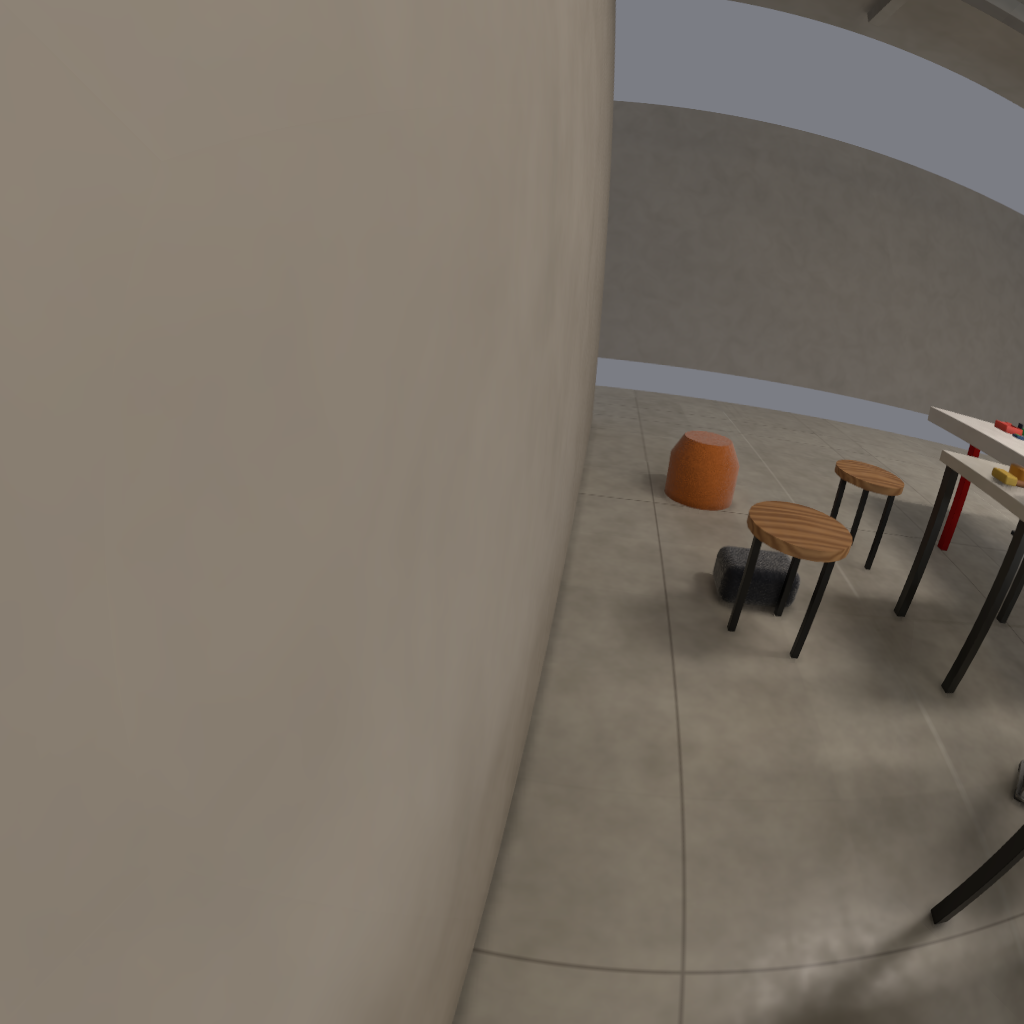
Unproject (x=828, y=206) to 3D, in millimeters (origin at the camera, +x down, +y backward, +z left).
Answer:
(-5161, -6563, -5347)

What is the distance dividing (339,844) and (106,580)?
0.623ft

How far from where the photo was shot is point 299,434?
0.155m

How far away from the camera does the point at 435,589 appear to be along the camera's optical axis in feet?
1.091

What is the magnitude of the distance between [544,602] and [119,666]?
1296 mm

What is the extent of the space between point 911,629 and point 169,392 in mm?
2626

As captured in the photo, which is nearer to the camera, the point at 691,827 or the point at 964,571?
the point at 691,827

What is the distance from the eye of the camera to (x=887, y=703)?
144.4 cm

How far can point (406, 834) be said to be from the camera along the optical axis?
1.029 feet

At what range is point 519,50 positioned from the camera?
331 millimetres

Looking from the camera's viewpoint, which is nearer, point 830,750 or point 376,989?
point 376,989

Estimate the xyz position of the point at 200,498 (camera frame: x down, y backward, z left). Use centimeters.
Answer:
(-0.3, -11.3, 7.7)

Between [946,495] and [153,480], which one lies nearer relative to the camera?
[153,480]

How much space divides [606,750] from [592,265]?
1753mm

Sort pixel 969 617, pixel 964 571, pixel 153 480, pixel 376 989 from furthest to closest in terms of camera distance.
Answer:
pixel 964 571 → pixel 969 617 → pixel 376 989 → pixel 153 480

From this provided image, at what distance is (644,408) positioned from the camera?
5.195 metres

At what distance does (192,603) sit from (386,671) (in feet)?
0.516

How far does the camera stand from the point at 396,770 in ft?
0.934

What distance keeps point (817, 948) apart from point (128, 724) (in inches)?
54.57

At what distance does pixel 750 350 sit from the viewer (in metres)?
7.939

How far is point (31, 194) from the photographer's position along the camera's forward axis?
0.048 meters

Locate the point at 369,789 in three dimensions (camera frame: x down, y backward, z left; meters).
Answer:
(0.148, -0.242, 0.076)

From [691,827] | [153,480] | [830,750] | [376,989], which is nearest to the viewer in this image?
[153,480]
